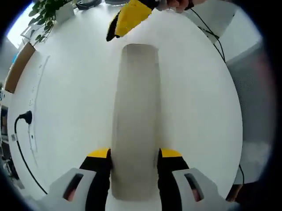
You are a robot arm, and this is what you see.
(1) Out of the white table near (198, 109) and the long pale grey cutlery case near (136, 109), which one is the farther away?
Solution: the white table
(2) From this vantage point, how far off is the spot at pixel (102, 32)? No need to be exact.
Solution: approx. 18 centimeters
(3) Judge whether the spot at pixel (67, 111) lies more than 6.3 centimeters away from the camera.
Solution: yes
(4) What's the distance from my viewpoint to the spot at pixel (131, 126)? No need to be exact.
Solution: approx. 10 centimeters
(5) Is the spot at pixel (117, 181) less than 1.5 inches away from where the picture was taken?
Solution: no
